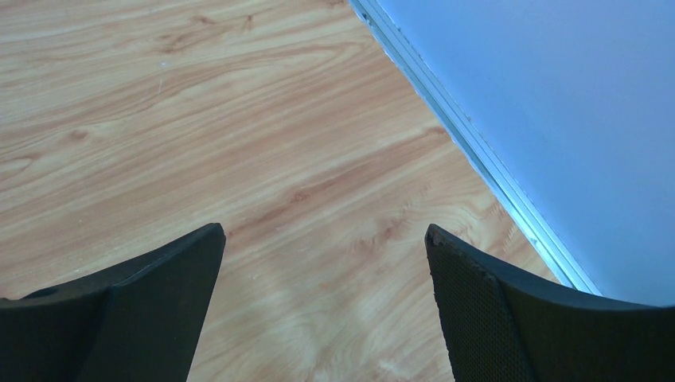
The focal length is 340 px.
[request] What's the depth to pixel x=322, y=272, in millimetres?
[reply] 232 mm
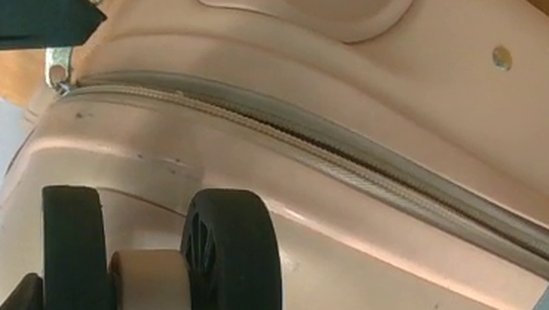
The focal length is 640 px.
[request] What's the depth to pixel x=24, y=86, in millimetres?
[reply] 632 mm
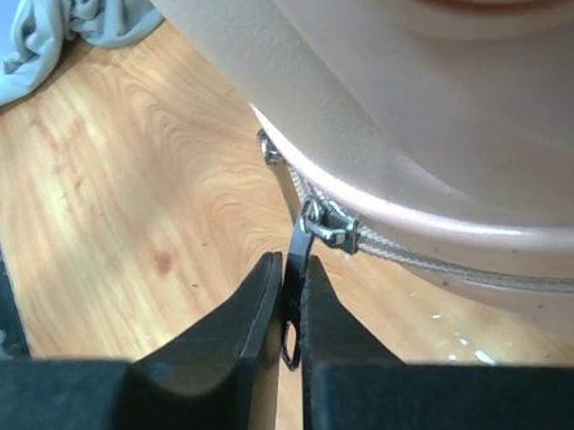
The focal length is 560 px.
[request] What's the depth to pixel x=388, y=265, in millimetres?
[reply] 256 mm
